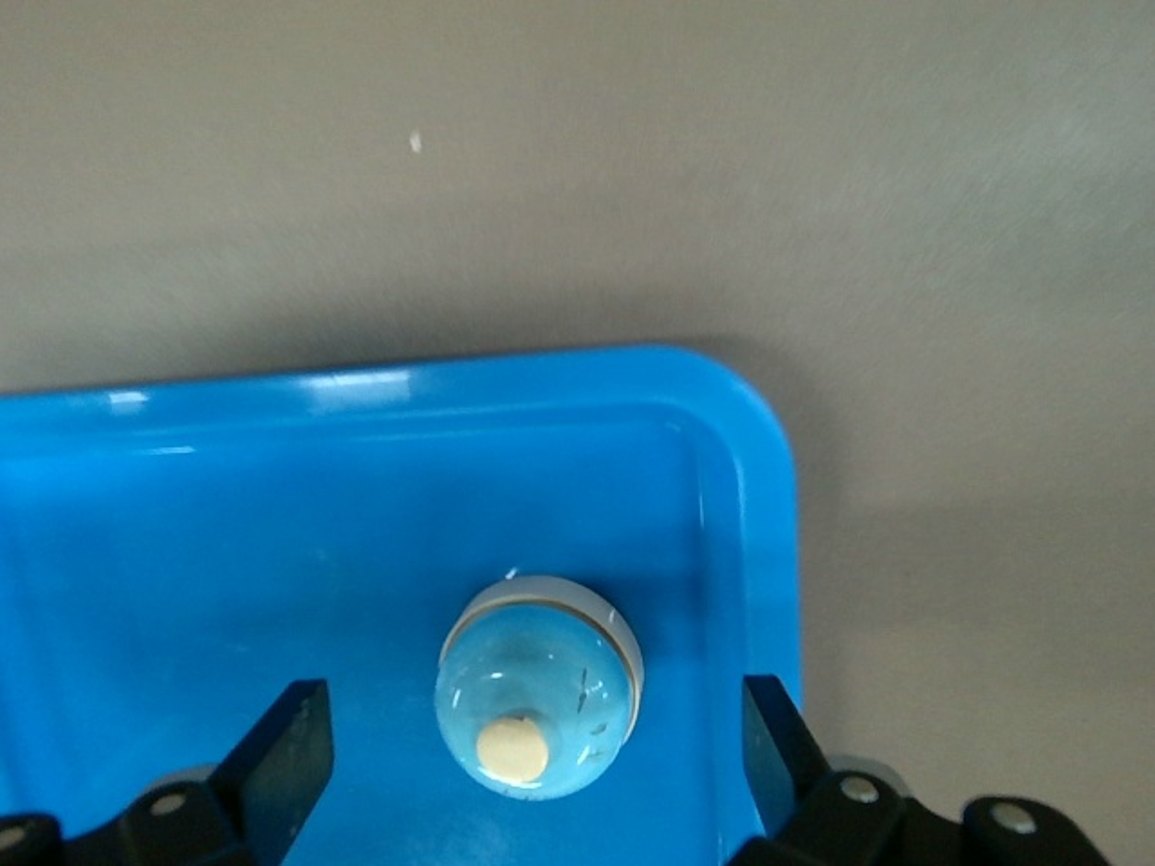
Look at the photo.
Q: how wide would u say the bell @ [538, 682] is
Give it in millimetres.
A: 61 mm
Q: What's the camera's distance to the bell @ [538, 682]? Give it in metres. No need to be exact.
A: 0.19 m
